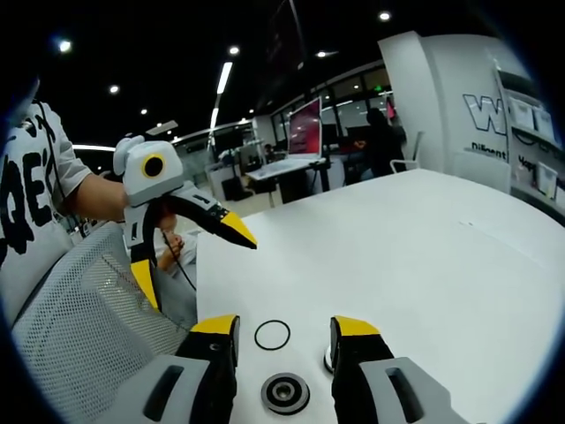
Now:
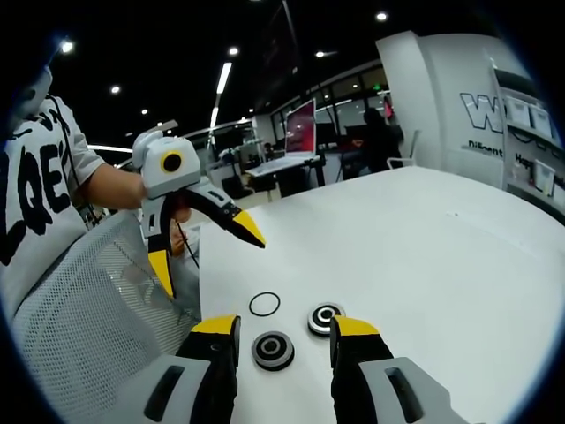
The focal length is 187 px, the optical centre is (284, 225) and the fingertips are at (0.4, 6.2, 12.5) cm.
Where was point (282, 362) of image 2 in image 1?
[296, 408]
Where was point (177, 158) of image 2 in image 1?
[158, 162]
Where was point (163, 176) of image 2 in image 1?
[145, 181]
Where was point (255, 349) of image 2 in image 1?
[265, 393]
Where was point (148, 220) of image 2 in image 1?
[131, 229]
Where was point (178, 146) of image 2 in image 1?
[159, 149]
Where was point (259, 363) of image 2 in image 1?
[272, 409]
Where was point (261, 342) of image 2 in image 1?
[272, 385]
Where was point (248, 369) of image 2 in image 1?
[258, 412]
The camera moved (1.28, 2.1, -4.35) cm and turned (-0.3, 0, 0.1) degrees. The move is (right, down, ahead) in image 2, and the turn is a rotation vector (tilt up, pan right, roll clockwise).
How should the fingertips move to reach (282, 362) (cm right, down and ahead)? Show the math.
Match in image 1: (296, 408)
Lens distortion: too large to triangulate
Estimated depth ≈ 14.3 cm
Right of the camera ≈ -0.1 cm
Down from the camera ≈ 13.0 cm
Offset = (right, down, depth) - fingertips = (-0.1, 13.0, 14.3) - (0.4, 6.2, 12.5) = (-0.5, 6.8, 1.8) cm
Is that point where the fingertips would close? no
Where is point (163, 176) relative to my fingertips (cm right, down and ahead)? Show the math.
Match in image 1: (145, 181)
Lens distortion: too large to triangulate
Estimated depth ≈ 17.8 cm
Right of the camera ≈ -13.9 cm
Down from the camera ≈ -5.7 cm
Offset = (right, down, depth) - fingertips = (-13.9, -5.7, 17.8) - (0.4, 6.2, 12.5) = (-14.3, -11.9, 5.3) cm
Is that point where the fingertips would close? no
